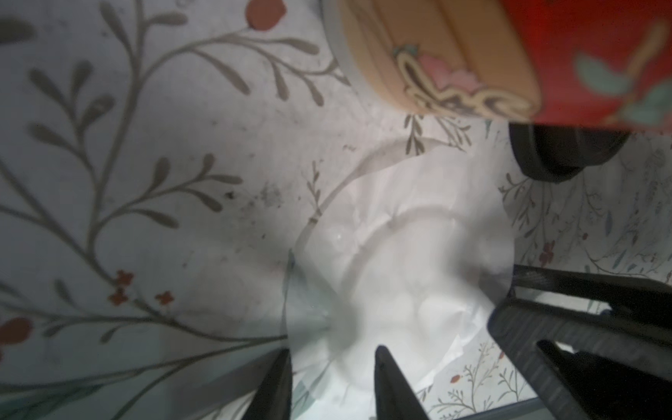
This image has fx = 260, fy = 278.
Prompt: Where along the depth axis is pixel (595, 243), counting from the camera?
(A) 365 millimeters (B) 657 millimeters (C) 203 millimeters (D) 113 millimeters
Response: C

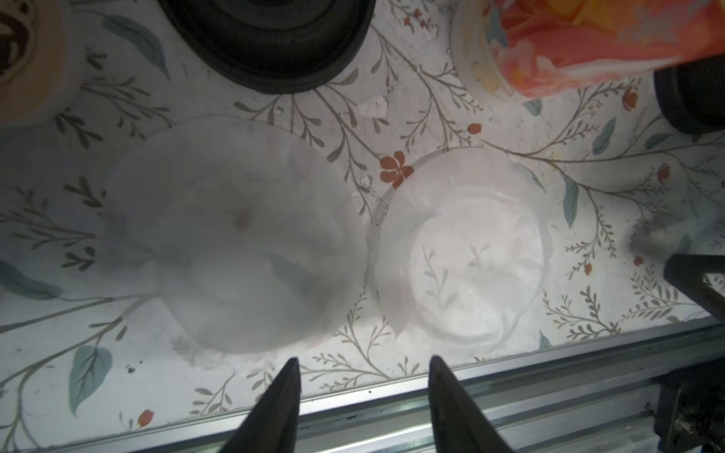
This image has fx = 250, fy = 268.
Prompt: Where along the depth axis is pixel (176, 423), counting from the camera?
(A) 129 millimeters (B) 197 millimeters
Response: A

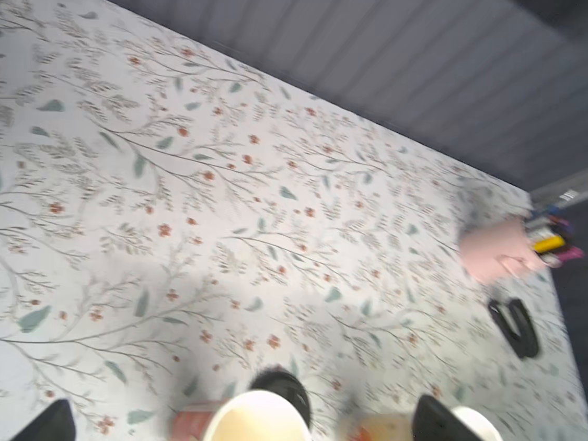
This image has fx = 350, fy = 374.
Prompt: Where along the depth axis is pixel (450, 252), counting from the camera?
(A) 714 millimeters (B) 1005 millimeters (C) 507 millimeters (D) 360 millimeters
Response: A

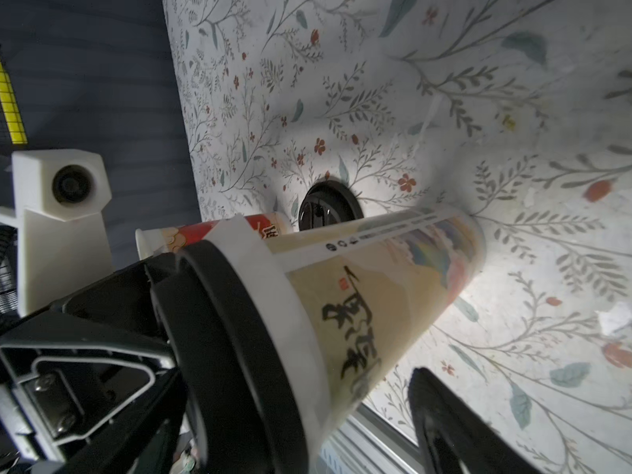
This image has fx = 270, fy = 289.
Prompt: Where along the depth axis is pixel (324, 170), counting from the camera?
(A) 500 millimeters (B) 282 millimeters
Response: B

